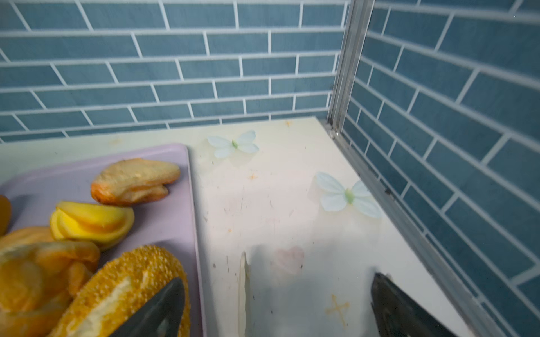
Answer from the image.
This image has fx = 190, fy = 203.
(1) For alignment with the seeded oval loaf located at column 125, row 280, is a rightward move of the end effector required?
Solution: nope
(2) Where along the depth axis is the seeded oval loaf located at column 125, row 280, counting from the camera? Give it in millimetres. Roughly is fine.
Solution: 153
